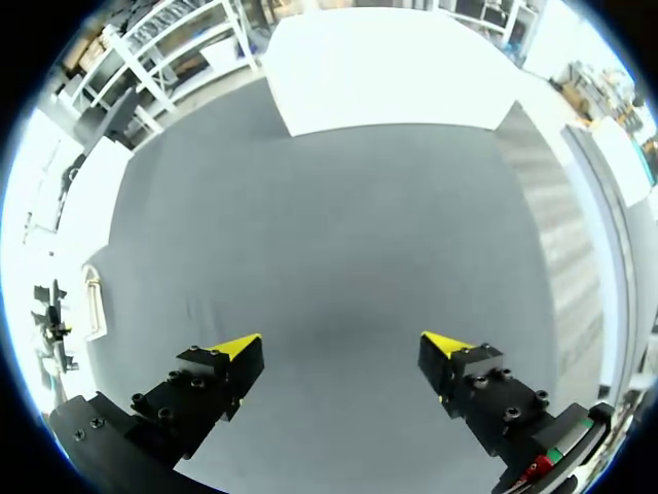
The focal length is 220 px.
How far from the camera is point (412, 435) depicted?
0.195 meters

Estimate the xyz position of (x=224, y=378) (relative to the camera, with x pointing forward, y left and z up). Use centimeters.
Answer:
(7.0, 4.8, -5.1)

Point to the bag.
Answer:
(90, 300)

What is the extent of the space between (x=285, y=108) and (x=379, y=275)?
25.6 centimetres

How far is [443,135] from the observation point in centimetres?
28.7

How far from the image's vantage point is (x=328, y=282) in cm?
25.3

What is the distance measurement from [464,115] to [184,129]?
606 millimetres

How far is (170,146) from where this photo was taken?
35.8 centimetres

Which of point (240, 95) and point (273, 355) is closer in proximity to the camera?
point (273, 355)

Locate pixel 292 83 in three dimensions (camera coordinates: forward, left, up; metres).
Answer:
(0.207, 0.060, 0.216)

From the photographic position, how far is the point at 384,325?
235 millimetres

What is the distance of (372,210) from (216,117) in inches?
16.19

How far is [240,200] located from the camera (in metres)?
0.292

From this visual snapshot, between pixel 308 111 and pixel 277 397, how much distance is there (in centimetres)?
38.9

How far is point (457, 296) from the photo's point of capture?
23.3 cm

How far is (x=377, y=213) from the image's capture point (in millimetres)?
266

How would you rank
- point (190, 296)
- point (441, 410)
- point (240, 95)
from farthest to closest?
point (240, 95)
point (190, 296)
point (441, 410)

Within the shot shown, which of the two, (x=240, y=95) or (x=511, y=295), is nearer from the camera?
(x=511, y=295)
